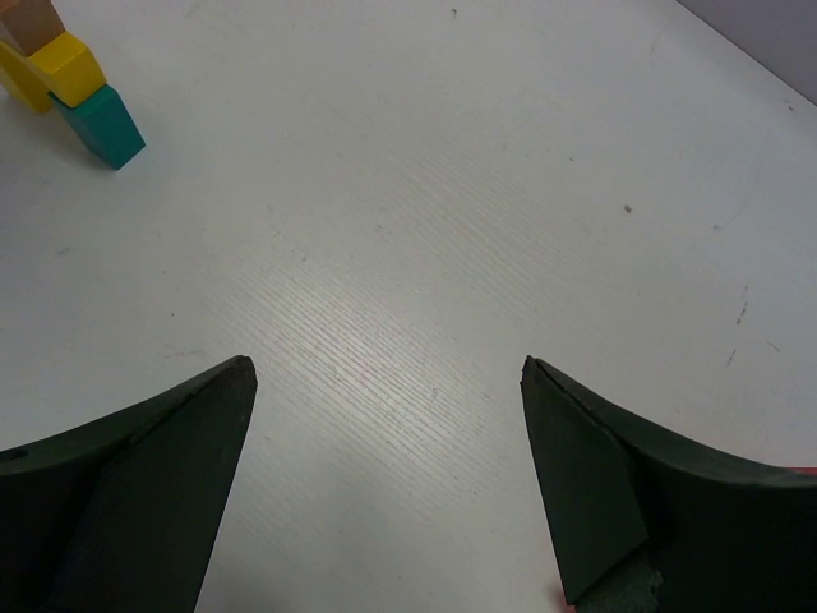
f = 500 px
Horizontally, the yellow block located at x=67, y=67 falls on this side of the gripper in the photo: left
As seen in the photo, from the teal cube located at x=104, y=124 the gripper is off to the right.
